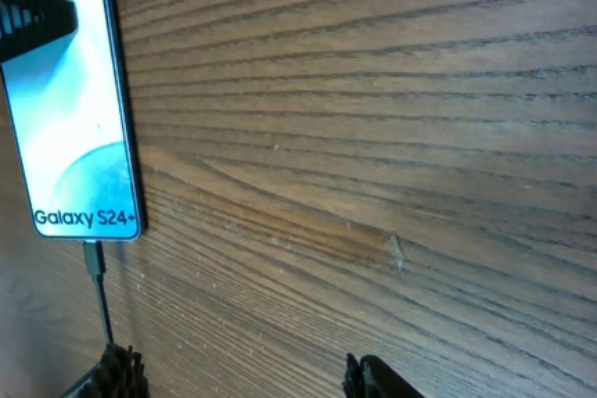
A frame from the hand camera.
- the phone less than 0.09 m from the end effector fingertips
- no
